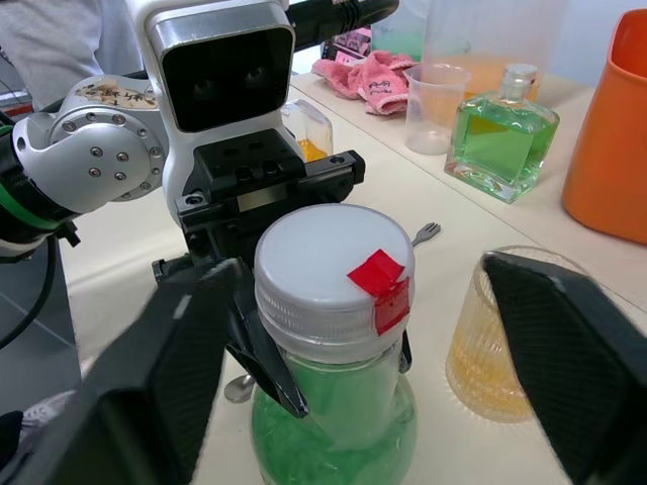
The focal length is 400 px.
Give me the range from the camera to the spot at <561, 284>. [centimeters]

7.2

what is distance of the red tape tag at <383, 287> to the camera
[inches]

3.4

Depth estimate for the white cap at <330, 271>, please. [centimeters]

9.1

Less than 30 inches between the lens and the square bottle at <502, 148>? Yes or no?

yes

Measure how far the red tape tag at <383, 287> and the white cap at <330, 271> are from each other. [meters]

0.013

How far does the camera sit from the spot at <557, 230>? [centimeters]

39.0

